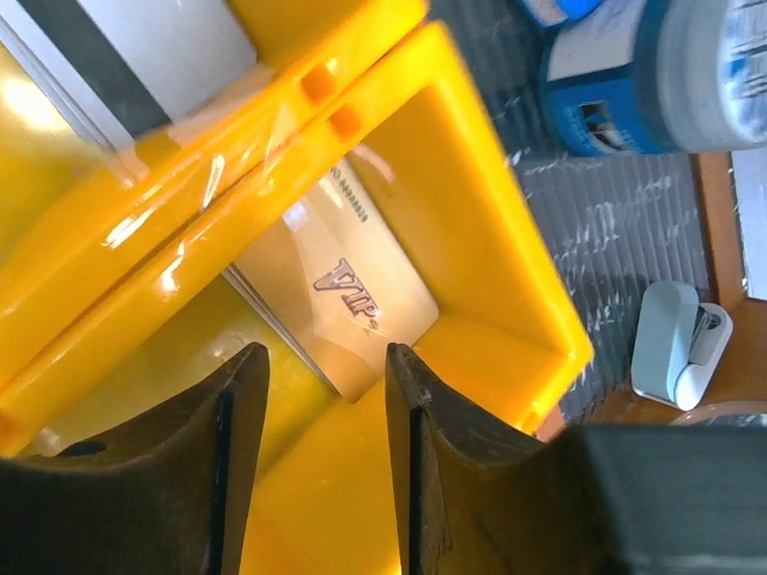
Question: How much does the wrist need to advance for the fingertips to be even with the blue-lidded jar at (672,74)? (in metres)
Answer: 0.083 metres

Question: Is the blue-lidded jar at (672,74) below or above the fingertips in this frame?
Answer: above

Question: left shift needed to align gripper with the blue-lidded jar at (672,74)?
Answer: no

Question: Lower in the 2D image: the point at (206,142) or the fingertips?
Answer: the fingertips

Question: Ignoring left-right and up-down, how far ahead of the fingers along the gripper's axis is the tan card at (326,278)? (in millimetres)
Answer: 45 millimetres

